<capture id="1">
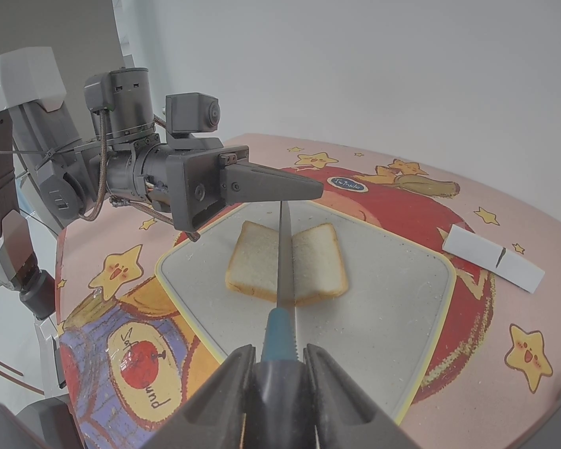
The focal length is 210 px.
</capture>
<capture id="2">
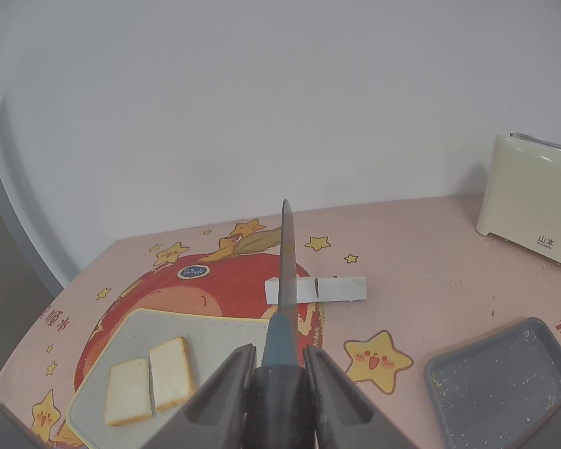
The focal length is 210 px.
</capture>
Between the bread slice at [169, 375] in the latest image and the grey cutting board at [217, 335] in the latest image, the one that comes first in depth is the bread slice.
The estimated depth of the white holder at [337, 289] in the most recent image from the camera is 8in.
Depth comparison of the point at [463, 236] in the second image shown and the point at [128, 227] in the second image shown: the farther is the point at [128, 227] in the second image shown.
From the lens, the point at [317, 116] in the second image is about 14in away.
